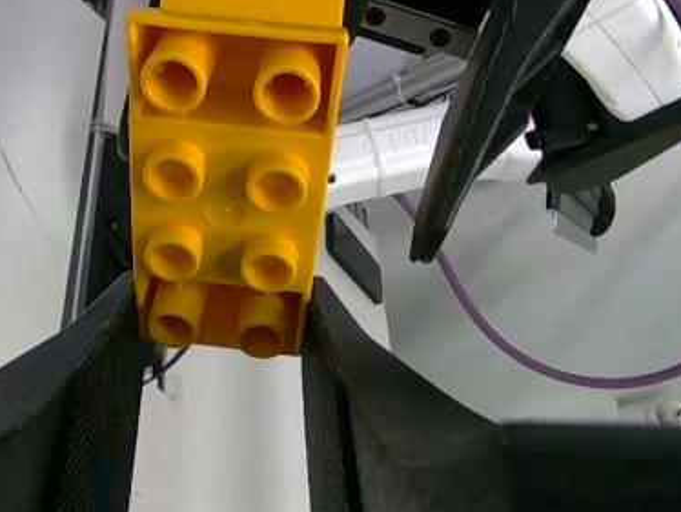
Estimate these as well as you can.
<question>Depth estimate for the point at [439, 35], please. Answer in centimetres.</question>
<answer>20 cm</answer>
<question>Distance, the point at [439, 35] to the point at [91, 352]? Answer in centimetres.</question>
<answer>14 cm</answer>
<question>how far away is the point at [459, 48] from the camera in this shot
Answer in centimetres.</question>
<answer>20 cm</answer>
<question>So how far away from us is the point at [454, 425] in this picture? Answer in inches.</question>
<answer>3 in</answer>
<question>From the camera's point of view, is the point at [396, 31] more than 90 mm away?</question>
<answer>yes</answer>
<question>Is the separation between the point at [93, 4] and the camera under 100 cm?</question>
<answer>yes</answer>
